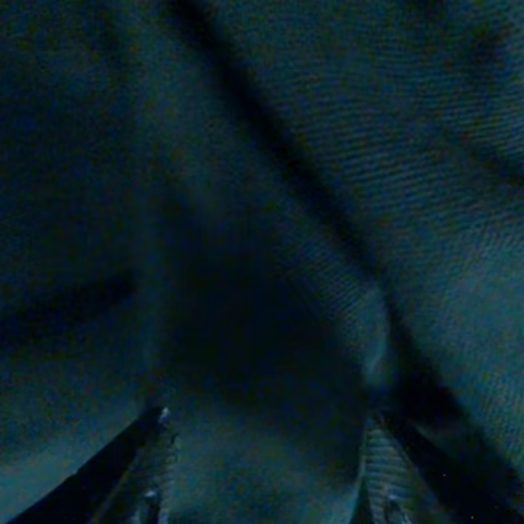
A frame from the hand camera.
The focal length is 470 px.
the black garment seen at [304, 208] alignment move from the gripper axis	right by 0.7cm / up by 4.1cm
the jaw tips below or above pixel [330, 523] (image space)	above
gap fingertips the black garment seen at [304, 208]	4.6cm
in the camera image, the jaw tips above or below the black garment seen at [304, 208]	below
